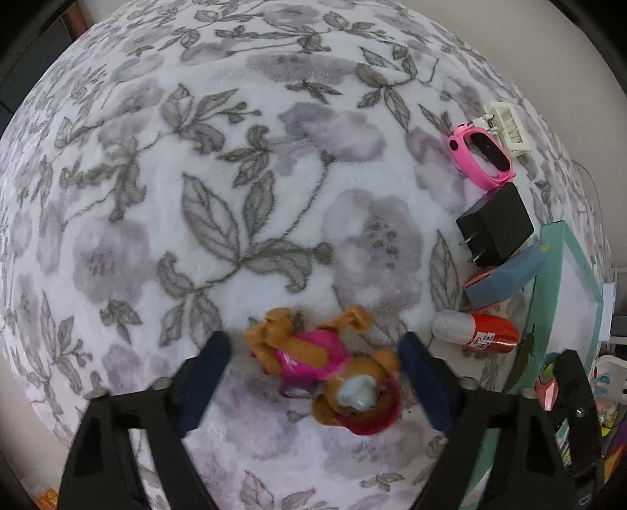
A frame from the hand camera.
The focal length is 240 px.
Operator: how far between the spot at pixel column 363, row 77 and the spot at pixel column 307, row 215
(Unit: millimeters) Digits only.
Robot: 94
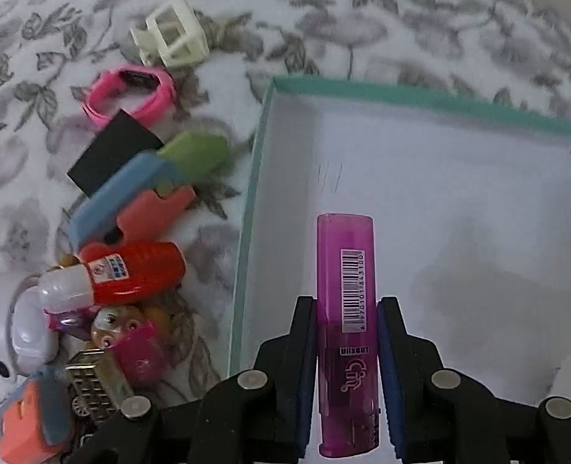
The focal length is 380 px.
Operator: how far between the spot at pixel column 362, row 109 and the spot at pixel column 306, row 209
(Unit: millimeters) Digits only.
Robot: 74
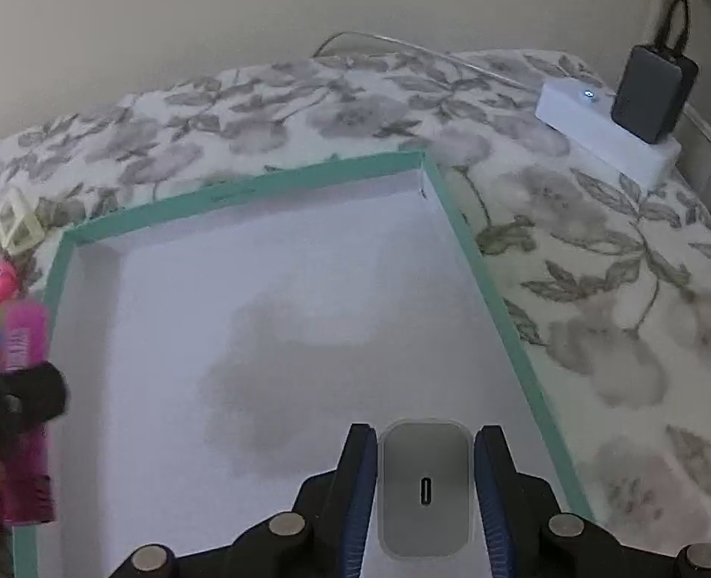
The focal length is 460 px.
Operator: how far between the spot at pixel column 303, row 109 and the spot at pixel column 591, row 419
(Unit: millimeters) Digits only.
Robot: 307
